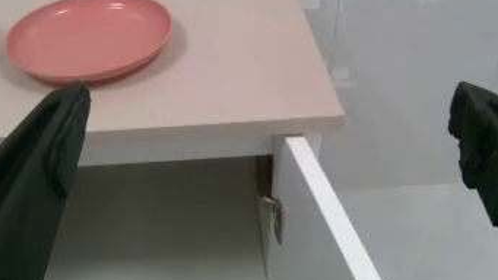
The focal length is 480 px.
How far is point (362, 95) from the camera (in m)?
1.171
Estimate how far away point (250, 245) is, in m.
0.712
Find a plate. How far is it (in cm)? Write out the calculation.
Position in the image: (91, 35)
Edge pixels: (6, 43), (170, 32)
Size in the image = √((170 − 6)² + (43 − 32)²) = 164 px
Actual size ≈ 16.3 cm
Depth = focal length × actual size / size in the image = 480 × 16.3 / 164 = 47.7 cm
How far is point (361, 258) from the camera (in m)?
0.324
